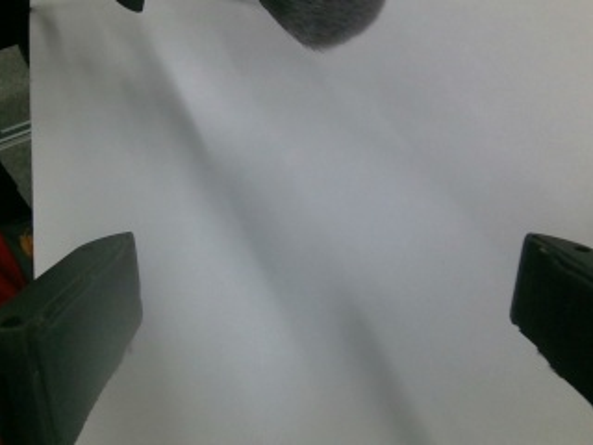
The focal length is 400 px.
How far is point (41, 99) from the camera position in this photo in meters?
0.281

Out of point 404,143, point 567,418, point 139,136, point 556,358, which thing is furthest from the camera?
point 139,136

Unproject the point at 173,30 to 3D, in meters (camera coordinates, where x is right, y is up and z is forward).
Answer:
(-0.095, 0.148, 0.307)

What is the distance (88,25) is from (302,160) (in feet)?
0.762

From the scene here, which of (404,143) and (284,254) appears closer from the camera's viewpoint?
(284,254)

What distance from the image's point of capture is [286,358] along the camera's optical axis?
0.176m

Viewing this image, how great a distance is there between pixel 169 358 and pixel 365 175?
5.35 inches

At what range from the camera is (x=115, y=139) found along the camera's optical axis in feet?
0.831

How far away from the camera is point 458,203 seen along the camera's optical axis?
20.8 cm

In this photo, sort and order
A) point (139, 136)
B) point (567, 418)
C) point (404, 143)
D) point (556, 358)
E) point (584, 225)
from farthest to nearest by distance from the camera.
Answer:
1. point (139, 136)
2. point (404, 143)
3. point (584, 225)
4. point (567, 418)
5. point (556, 358)

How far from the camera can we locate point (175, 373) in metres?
0.177

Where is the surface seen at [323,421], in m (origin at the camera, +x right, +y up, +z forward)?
(0.011, -0.080, 0.162)

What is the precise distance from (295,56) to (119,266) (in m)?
0.235

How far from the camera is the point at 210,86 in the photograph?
0.888 feet

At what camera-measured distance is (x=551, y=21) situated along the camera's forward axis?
272mm

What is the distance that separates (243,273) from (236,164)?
0.069 metres

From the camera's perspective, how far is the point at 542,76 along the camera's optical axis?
24.7cm

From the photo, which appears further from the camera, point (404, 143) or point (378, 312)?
point (404, 143)

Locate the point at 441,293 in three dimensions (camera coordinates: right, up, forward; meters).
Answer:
(0.066, -0.033, 0.185)

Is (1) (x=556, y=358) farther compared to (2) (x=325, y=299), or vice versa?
(2) (x=325, y=299)

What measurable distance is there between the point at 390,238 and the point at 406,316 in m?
0.040

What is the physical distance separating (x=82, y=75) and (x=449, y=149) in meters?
0.259

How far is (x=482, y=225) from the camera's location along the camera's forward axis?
20.0 cm
